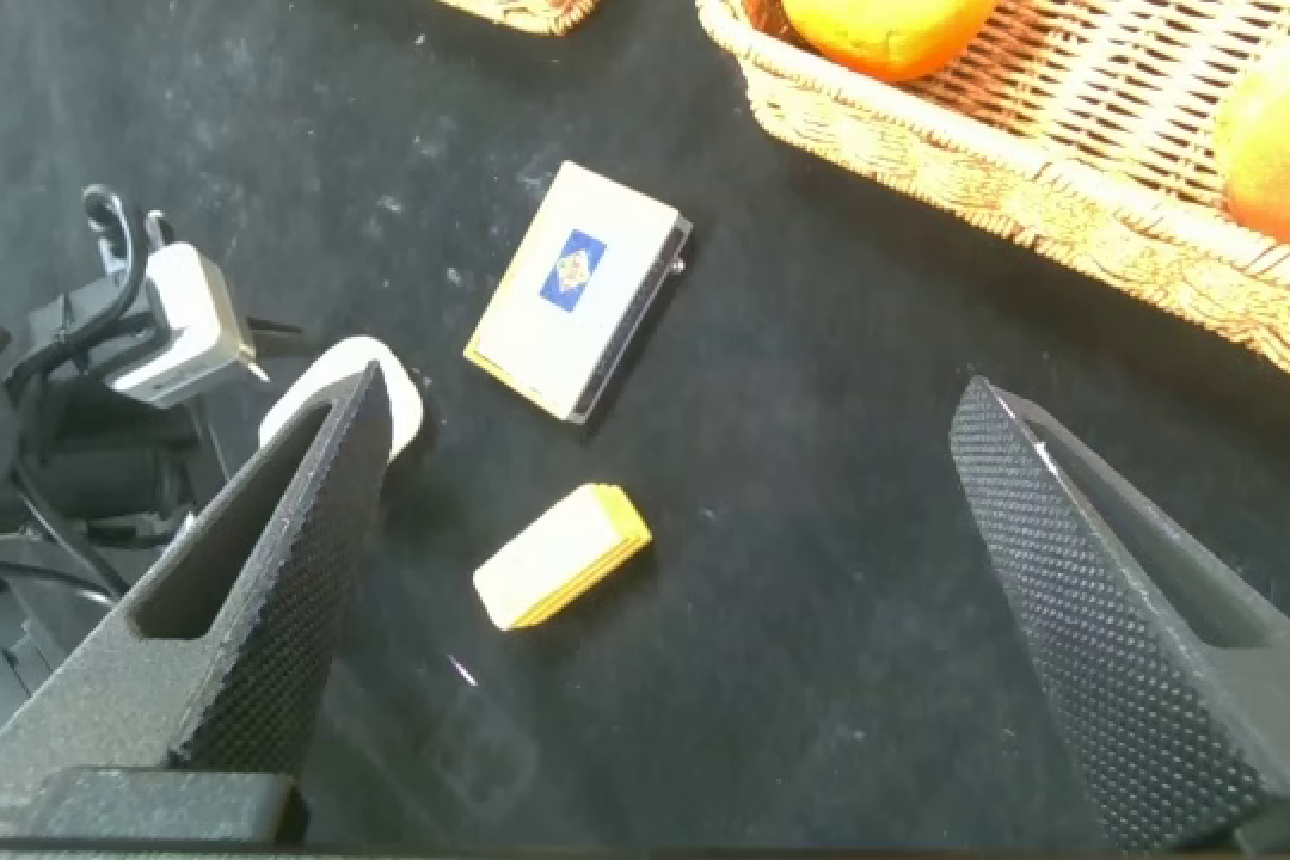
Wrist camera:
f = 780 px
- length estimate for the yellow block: 3 in
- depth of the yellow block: 12 in
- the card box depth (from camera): 13 in
